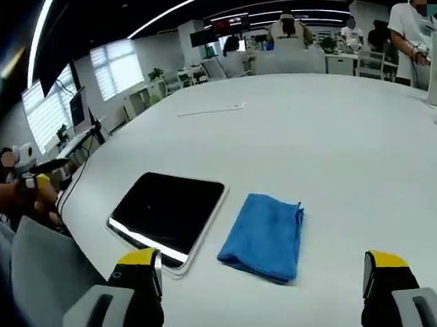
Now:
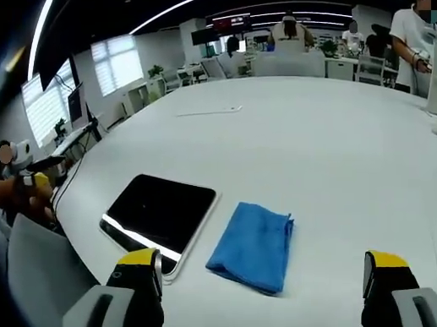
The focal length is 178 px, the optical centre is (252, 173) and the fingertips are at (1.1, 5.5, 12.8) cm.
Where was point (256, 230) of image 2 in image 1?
[266, 221]
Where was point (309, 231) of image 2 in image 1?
[319, 219]
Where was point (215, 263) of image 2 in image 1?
[227, 254]
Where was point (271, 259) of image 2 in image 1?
[282, 248]
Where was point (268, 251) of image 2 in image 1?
[279, 240]
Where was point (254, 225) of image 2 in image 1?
[264, 215]
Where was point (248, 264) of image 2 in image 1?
[261, 254]
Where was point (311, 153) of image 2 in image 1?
[316, 145]
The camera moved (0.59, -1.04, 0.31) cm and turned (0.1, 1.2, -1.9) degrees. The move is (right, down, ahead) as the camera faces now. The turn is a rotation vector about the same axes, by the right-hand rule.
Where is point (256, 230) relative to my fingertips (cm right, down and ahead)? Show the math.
In image 1: (266, 221)
Lens distortion: small
With the camera's turn undone = (266, 221) rotated by (-0.1, -1.2, 1.9) degrees = (261, 222)
Shift in y = 222 - 230 = -8 px, too small to triangulate
Estimated depth: about 19.9 cm
Right of the camera: about 0.4 cm
Down from the camera: about 6.6 cm
Offset = (right, down, depth) - fingertips = (0.4, 6.6, 19.9) - (1.1, 5.5, 12.8) = (-0.7, 1.1, 7.1) cm
If I closed now, would that point be between the fingertips? no
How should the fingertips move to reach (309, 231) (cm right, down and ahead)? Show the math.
In image 1: (319, 219)
Lens distortion: small
With the camera's turn undone = (319, 219) rotated by (-0.1, -1.2, 1.9) degrees = (313, 221)
Shift in y = 221 - 231 = -10 px
Pixels from centre = 221 - 173 = 48 px
Depth = (focal length * move down - pixels from centre * move ahead) / shift = (178 * (-1.04) - 48 * 0.31) / (-10) = (-185.12 - 14.88) / (-10) = -200 / (-10) = 20.0 cm
Right of the camera: about 6.9 cm
Down from the camera: about 7.0 cm
Offset = (right, down, depth) - fingertips = (6.9, 7.0, 20.0) - (1.1, 5.5, 12.8) = (5.8, 1.5, 7.2) cm
If I closed now, would that point be between the fingertips? no
